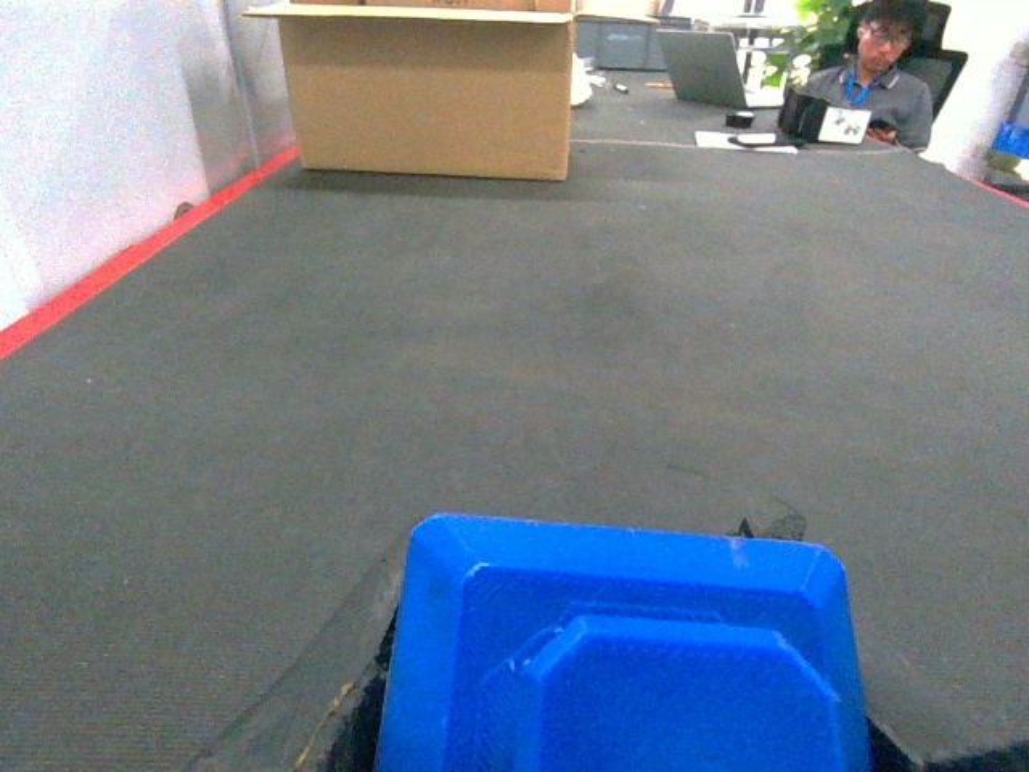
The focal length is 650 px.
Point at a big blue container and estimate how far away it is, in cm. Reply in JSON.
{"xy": [558, 647], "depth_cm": 6.0}
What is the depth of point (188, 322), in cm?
63.0
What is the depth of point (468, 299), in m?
0.689
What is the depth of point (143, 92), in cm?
83.4
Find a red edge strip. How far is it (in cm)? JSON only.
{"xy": [131, 258], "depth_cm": 80.2}
